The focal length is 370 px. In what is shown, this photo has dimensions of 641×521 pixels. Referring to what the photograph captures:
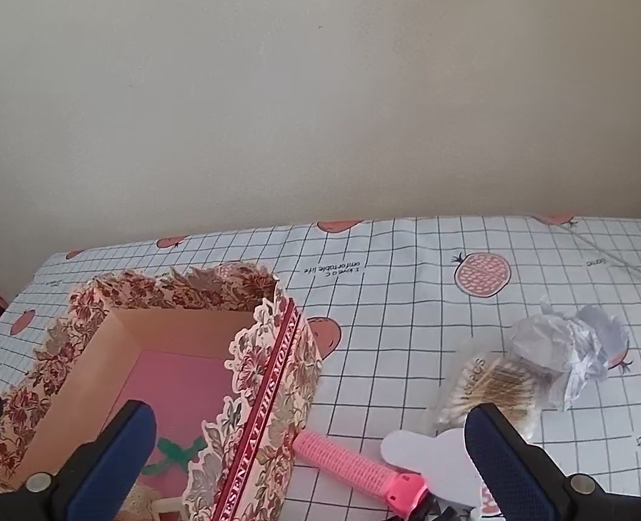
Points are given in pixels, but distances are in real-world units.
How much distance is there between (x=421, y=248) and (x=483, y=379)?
199 mm

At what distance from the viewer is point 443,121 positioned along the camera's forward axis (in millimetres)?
444

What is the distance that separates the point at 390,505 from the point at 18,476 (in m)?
0.319

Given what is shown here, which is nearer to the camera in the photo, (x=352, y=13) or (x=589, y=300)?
(x=589, y=300)

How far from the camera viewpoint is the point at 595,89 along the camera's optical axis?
34.5 centimetres

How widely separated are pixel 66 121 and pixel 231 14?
1.309 feet

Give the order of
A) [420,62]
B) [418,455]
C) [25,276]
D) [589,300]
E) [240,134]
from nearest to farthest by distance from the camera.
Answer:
[418,455] → [589,300] → [420,62] → [240,134] → [25,276]

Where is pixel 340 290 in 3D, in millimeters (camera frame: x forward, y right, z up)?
(404, 22, -32)

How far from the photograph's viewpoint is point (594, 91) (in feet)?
1.139

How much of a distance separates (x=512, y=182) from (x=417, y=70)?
20.1 centimetres

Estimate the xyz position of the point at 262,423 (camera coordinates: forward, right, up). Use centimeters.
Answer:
(21.6, -3.6, -10.1)

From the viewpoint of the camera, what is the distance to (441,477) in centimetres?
20.8

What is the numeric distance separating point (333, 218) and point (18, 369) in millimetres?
573

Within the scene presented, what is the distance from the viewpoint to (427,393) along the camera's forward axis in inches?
11.23

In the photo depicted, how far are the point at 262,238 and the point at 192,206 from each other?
0.193 m

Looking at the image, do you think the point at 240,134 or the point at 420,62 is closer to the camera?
the point at 420,62

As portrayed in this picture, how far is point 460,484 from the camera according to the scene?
200mm

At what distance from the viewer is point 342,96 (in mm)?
456

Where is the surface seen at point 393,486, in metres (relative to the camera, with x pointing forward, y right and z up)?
(0.208, 0.049, -0.146)

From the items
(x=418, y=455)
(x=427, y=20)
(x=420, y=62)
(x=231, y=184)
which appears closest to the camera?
(x=418, y=455)

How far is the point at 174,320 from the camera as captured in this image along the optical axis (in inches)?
13.48

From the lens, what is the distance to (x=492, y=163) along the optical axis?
18.13 inches

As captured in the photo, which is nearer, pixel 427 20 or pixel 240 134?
pixel 427 20
